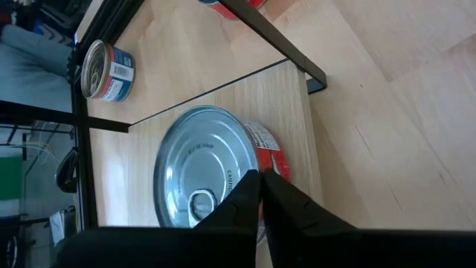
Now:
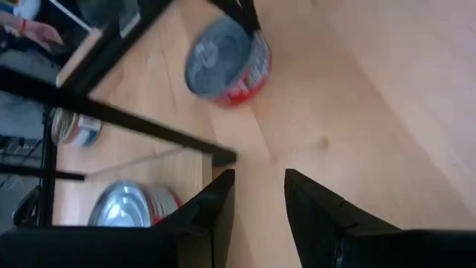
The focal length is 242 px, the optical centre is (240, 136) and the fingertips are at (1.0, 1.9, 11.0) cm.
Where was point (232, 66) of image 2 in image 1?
out of view
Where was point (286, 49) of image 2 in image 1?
out of view
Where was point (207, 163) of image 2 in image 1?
[304, 81]
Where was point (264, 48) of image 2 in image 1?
out of view
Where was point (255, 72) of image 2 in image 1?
out of view
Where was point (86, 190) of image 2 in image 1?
[132, 142]
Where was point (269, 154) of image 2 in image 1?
[379, 70]
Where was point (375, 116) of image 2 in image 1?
out of view
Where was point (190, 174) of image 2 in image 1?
[280, 98]
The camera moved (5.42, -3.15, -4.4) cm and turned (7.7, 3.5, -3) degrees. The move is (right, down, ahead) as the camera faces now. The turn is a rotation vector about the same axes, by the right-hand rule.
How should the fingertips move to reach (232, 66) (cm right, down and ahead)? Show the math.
In image 1: out of view, so can't triangulate
Estimated depth ≈ 20.8 cm
Right of the camera = (x - centre x) · depth / focal length = (232 - 240) · 20.8 / 242 = -0.7 cm
Down from the camera = (y - centre y) · depth / focal length = (66 - 136) · 20.8 / 242 = -6.0 cm
From the fingertips = (right, down, depth) - fingertips = (-0.7, -6.0, 20.8) - (1.0, 1.9, 11.0) = (-1.7, -7.9, 9.8) cm
Between the fingers? no
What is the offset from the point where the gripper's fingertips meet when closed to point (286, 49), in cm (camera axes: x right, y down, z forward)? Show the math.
In image 1: out of view, so can't triangulate
Estimated depth ≈ 21.7 cm
Right of the camera = (x - centre x) · depth / focal length = (286 - 240) · 21.7 / 242 = 4.1 cm
Down from the camera = (y - centre y) · depth / focal length = (49 - 136) · 21.7 / 242 = -7.8 cm
From the fingertips = (right, down, depth) - fingertips = (4.1, -7.8, 21.7) - (1.0, 1.9, 11.0) = (3.1, -9.7, 10.7) cm
Between the fingers? no
